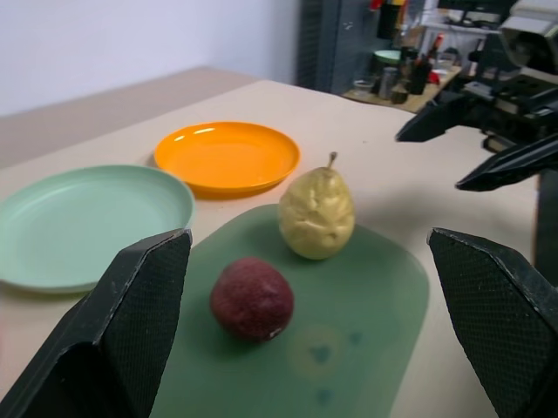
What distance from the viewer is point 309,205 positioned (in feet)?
0.940

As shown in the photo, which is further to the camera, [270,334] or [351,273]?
[351,273]

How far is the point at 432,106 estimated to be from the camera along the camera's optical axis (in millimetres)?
291

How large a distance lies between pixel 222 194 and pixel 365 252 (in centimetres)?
17.4

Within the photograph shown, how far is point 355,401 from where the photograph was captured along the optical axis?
0.218m

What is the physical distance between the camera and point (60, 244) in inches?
12.56

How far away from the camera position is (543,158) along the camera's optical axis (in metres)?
0.214

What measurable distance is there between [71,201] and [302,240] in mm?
262

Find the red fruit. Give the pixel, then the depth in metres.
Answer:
[252,298], 0.221 metres

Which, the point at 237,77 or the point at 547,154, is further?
the point at 237,77

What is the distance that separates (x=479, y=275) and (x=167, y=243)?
72 millimetres

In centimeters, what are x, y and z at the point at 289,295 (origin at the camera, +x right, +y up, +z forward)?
(0.8, -5.8, 23.8)

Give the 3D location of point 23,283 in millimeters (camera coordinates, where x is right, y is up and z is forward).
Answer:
(-199, -57, 266)

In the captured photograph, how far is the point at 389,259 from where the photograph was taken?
1.077 ft

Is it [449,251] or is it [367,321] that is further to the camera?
[367,321]

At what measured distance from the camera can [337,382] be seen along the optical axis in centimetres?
22.7

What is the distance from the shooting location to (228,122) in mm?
546

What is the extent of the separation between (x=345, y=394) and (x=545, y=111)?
0.240 m
